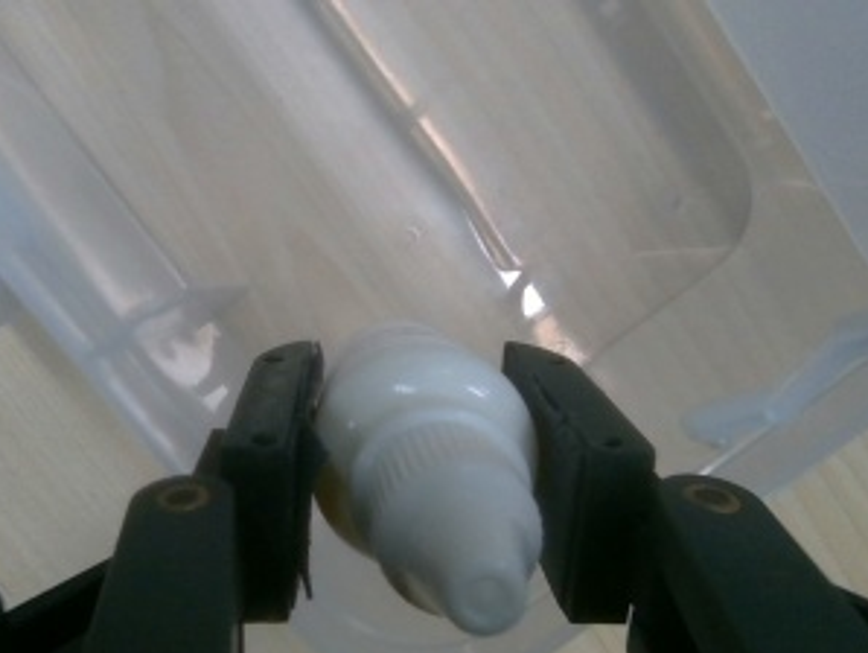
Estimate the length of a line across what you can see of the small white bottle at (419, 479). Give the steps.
True size ≈ 2.8 cm
Endpoints: (321, 479), (531, 479)
Apparent size = 531 - 321 = 210 px
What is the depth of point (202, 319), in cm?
22.0
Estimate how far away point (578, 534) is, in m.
0.076
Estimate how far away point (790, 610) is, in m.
0.053
